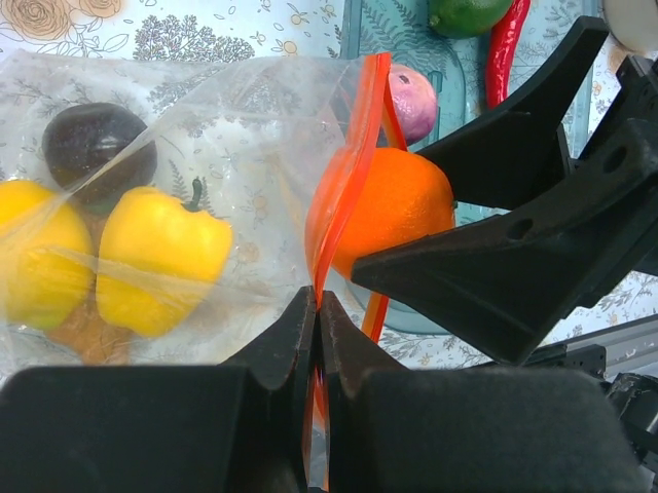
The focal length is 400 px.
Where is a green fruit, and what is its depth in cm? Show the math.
Location: (458, 20)
Endpoints: (429, 19), (501, 19)
Span in pixels = 501 − 429 = 72 px
Physical span ≈ 6.4 cm
Depth = focal length × physical span / span in pixels = 400 × 6.4 / 72 = 35.6 cm
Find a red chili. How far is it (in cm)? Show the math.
Location: (506, 33)
Endpoints: (489, 49), (513, 55)
Span in pixels = √((513 − 489)² + (55 − 49)²) = 25 px
Physical span ≈ 2.4 cm
Depth = focal length × physical span / span in pixels = 400 × 2.4 / 25 = 38.4 cm
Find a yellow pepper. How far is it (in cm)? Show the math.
Location: (162, 252)
Endpoints: (133, 330), (181, 202)
Span in pixels = √((181 − 133)² + (330 − 202)²) = 137 px
Physical span ≈ 8.2 cm
Depth = focal length × physical span / span in pixels = 400 × 8.2 / 137 = 23.9 cm
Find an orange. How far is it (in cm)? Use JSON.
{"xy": [405, 204], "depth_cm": 18.0}
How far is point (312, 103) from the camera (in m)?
0.346
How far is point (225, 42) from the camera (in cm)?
31.6
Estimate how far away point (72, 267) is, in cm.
22.3
